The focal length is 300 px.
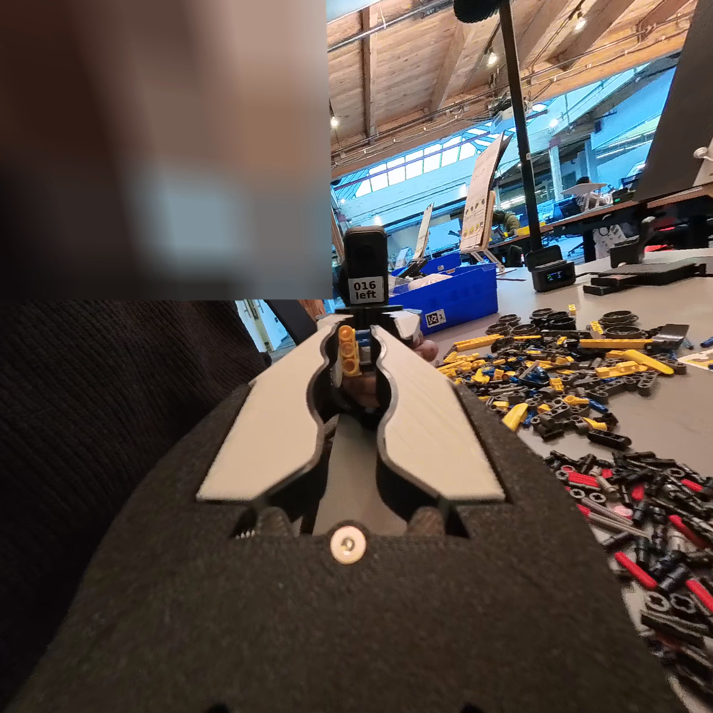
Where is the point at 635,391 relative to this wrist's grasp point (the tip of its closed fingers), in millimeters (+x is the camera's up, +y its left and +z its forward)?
(-45, -239, 104)

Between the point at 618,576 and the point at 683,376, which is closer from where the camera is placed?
the point at 618,576

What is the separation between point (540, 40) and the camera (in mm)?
4196

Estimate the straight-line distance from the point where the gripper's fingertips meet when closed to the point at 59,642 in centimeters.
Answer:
13.0

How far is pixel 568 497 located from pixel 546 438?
0.201 meters

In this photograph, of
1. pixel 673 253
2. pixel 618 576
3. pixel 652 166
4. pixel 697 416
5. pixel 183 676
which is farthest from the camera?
pixel 673 253

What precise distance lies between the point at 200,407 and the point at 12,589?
5.66 inches

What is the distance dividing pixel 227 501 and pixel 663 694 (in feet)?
0.243

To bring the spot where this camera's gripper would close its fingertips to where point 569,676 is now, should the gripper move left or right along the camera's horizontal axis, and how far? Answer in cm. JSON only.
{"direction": "right", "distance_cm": 2.8}

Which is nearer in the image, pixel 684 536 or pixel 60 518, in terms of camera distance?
pixel 684 536

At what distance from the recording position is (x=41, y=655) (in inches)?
6.04

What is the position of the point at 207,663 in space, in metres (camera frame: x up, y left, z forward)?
(-0.041, 0.020, 0.040)

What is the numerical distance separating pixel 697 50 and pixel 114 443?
728 millimetres

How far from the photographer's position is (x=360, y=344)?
6.28 inches

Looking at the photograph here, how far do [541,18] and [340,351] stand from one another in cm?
650.1

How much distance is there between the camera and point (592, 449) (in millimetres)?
211

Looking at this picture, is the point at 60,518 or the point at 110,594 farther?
the point at 60,518

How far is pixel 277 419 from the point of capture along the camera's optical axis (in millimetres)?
83

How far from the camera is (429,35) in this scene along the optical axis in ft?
12.278

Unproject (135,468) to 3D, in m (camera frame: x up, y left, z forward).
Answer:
(-0.077, 0.153, 0.207)

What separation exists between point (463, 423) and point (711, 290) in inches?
22.28

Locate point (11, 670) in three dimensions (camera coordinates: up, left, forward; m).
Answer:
(-0.150, 0.165, 0.144)

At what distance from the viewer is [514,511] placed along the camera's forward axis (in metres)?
0.062

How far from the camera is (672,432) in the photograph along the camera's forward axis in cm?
20.4

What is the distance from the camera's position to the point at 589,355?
31.9cm

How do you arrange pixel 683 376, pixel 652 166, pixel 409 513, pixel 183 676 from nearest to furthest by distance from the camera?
pixel 183 676 → pixel 409 513 → pixel 683 376 → pixel 652 166

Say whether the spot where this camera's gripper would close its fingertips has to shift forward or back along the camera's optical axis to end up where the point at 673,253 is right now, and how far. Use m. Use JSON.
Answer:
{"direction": "forward", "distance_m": 0.508}
